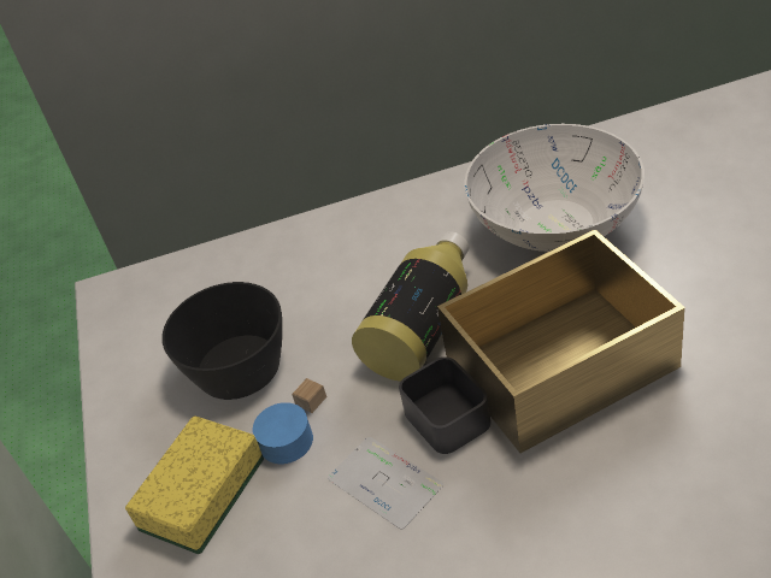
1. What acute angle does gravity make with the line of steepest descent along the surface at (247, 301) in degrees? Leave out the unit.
14
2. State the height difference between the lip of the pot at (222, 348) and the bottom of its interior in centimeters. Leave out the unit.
5.7
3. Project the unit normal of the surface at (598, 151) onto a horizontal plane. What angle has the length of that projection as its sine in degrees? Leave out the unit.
62
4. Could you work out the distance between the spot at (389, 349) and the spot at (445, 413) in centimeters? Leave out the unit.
7.4
